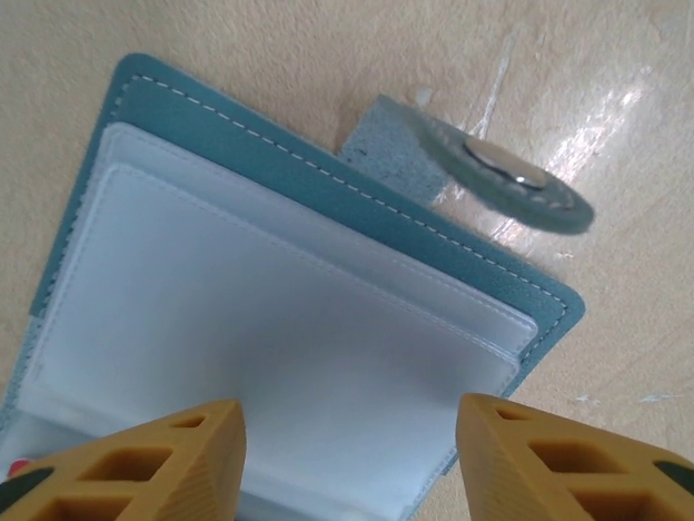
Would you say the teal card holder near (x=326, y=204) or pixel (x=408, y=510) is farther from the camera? pixel (x=408, y=510)
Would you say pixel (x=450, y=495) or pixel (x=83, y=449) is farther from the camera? pixel (x=450, y=495)
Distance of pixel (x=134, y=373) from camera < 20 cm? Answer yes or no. yes
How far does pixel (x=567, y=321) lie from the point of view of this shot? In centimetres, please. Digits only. 10.1
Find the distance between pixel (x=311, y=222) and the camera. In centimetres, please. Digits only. 8.7
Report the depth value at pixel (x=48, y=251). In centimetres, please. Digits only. 9.0
